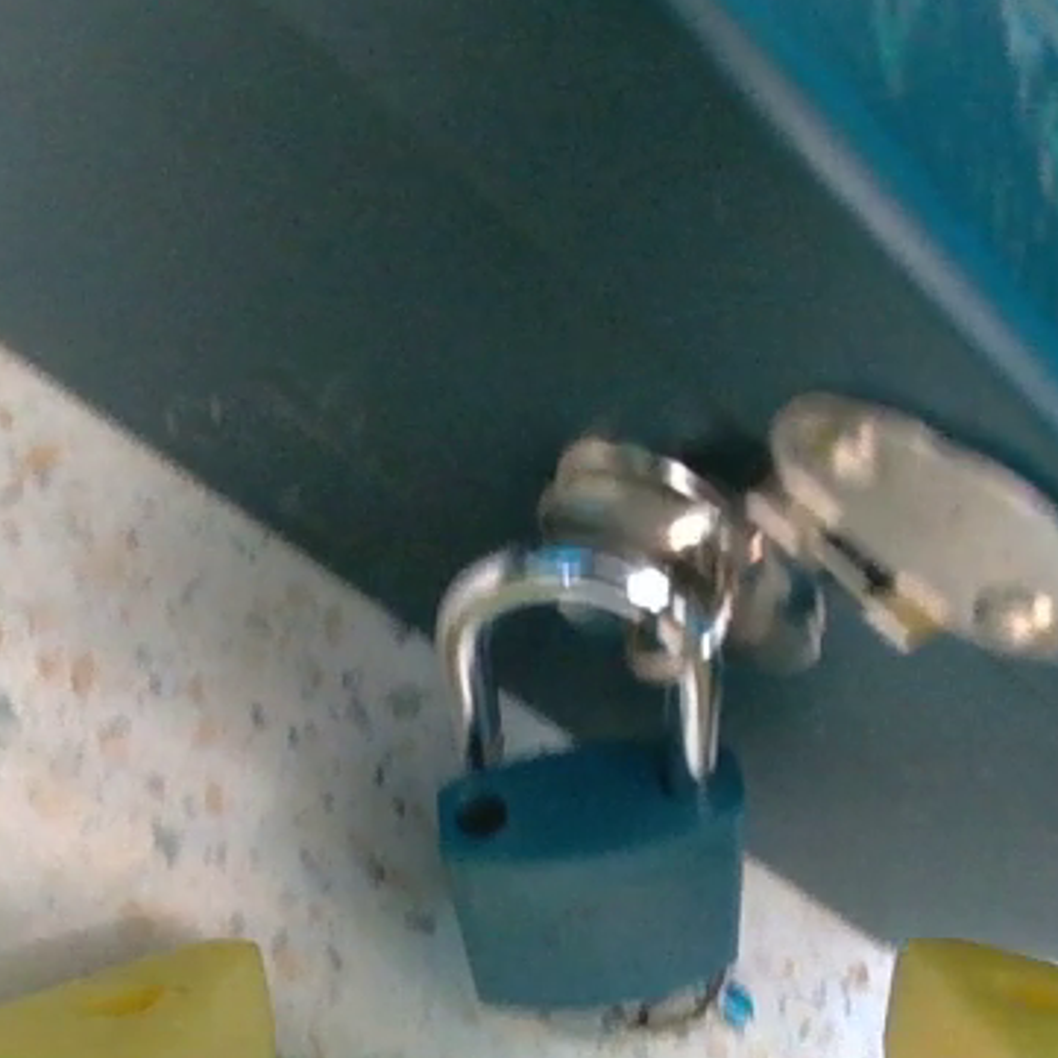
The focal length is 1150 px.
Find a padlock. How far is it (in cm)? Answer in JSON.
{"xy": [593, 857], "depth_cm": 8.8}
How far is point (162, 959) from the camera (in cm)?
8.6
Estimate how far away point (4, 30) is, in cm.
6.1
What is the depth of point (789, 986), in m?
0.134
